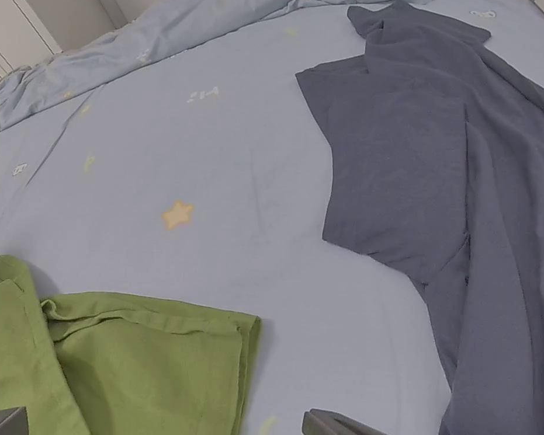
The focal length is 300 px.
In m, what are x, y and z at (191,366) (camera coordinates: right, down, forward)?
(-0.049, 0.099, 0.183)

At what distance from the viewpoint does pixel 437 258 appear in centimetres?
21.1

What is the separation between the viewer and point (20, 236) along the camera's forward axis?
32.5 cm

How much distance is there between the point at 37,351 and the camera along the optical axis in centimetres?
17.4

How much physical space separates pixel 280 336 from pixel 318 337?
2.5cm

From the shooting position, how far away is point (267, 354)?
19.4 cm

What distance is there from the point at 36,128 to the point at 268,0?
61.2 cm

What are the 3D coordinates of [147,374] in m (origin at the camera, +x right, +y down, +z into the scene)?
(-0.081, 0.109, 0.179)

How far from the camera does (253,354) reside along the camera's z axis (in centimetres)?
19.0

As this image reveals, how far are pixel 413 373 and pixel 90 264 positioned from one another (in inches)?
11.56

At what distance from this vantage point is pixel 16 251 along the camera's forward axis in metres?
0.31

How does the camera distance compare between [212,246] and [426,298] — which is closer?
[426,298]

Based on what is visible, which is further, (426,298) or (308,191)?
(308,191)

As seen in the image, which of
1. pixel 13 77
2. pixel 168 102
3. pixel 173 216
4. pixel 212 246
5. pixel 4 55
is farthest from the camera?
pixel 4 55

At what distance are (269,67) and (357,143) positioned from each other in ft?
0.76

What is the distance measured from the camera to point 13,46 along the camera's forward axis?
97.2cm

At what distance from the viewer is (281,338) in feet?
0.66

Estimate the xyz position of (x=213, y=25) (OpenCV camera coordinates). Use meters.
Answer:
(-0.095, -0.408, 0.599)

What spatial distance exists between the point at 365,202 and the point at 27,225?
427 millimetres

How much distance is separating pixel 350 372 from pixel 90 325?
195 millimetres

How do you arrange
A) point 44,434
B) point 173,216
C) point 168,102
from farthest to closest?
point 168,102 > point 173,216 > point 44,434

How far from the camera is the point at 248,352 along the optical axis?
18.6cm

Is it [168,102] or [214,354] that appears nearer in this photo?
[214,354]
